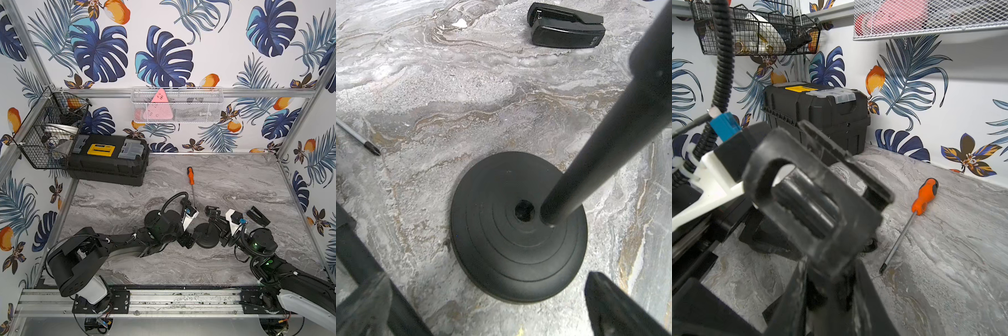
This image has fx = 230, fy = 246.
Input: find the forward offset of the pole at column 604, row 150 from the fingertips along the tool axis
[cm]
Output: 1.0 centimeters
Input: What is the up/down distance the TCP must travel in the tool frame to align with the pole at column 604, row 150 (cm)?
Output: up by 5.3 centimeters
Input: is the pole at column 604, row 150 left of the jaws
Output: no
